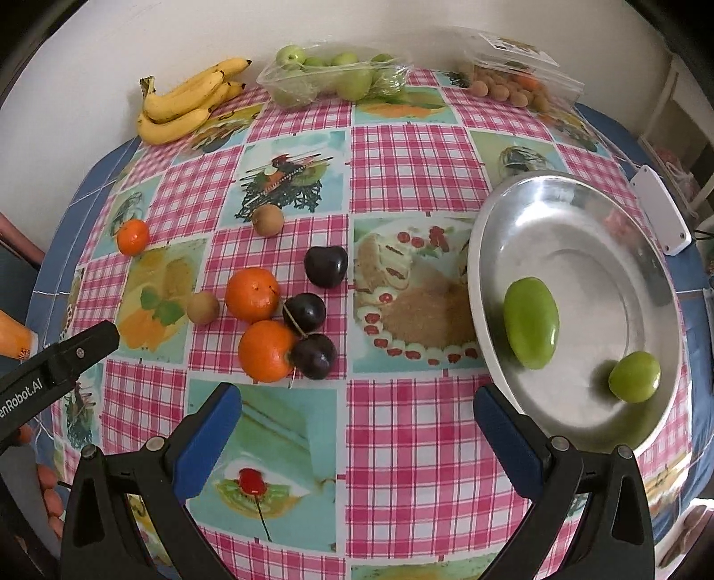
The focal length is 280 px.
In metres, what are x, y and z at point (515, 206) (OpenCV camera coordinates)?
(0.119, -0.075, 0.169)

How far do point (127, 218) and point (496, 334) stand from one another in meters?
0.415

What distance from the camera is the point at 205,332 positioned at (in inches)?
7.15

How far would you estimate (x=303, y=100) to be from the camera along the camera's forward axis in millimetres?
251

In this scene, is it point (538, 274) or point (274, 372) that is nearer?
point (274, 372)

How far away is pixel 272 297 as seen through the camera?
0.164 meters

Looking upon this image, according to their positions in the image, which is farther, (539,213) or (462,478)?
(539,213)

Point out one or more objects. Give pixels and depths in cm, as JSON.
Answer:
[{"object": "steel plate", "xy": [558, 188], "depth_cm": 16.6}, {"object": "brown kiwi", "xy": [203, 307], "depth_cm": 16.9}]

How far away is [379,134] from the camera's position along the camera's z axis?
23.3 centimetres

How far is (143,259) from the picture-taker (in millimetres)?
218

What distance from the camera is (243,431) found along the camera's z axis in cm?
15.4

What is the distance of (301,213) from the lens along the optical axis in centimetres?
20.8

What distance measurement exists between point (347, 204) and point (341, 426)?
16.1cm

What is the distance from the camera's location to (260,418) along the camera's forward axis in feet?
0.514

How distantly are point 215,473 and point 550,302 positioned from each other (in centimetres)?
24.1

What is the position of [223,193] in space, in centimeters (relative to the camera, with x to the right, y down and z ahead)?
(-12.9, -11.0, 22.9)

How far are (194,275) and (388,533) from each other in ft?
0.781

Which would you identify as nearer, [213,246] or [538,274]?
[538,274]
